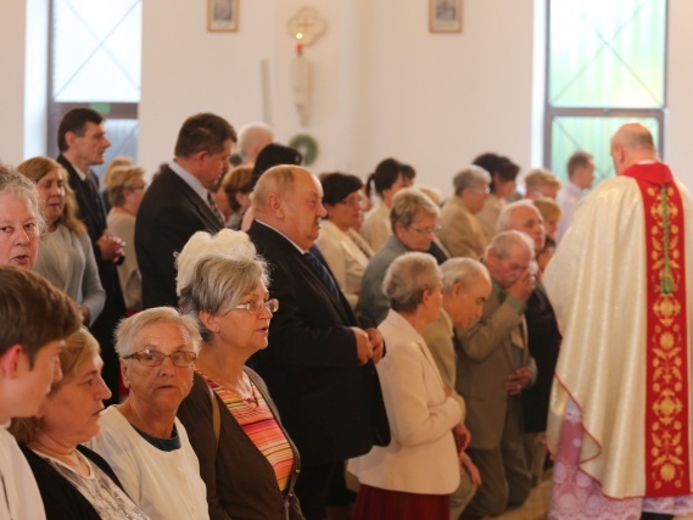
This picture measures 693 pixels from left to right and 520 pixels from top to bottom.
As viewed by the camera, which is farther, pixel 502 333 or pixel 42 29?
pixel 42 29

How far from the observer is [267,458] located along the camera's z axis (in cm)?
367

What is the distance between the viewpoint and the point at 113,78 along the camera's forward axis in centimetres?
1480

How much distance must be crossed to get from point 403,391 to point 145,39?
971 centimetres

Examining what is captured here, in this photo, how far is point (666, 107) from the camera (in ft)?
46.6

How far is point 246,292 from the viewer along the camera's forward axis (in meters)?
3.71

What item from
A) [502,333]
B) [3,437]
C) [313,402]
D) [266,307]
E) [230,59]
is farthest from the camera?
[230,59]

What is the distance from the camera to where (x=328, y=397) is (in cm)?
472

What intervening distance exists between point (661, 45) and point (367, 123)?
11.9ft

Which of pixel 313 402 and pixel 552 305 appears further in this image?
pixel 552 305

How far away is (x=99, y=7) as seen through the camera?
1474 centimetres

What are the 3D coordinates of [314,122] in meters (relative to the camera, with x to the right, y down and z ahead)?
(-0.34, -1.47, 13.05)

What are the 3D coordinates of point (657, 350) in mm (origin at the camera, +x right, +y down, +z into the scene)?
(1625, 472, 6397)

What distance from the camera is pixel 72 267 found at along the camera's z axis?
5.05 metres

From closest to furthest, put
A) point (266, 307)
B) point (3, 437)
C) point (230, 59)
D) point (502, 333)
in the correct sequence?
point (3, 437)
point (266, 307)
point (502, 333)
point (230, 59)

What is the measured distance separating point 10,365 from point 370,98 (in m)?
12.2

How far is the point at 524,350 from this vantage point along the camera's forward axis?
6535 mm

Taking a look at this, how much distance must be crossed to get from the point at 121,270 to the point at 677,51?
864 cm

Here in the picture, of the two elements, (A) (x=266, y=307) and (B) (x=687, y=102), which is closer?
(A) (x=266, y=307)

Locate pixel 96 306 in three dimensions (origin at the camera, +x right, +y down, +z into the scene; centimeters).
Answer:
(-106, 20, 520)

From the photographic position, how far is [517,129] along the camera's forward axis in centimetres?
1407

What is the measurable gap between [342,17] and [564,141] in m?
3.28

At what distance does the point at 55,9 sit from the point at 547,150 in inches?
242
